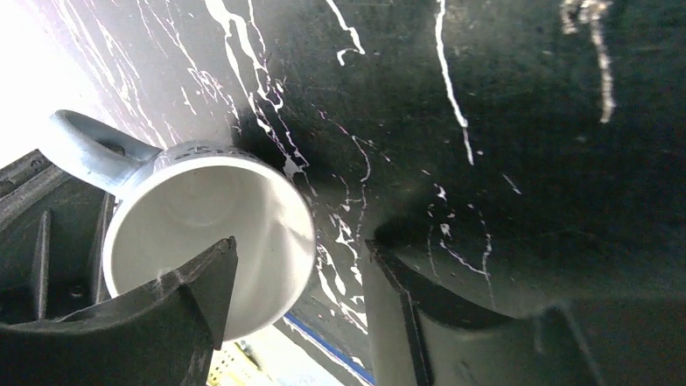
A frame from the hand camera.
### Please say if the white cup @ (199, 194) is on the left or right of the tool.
Hmm, left.

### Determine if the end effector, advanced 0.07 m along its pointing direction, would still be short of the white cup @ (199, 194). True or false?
false

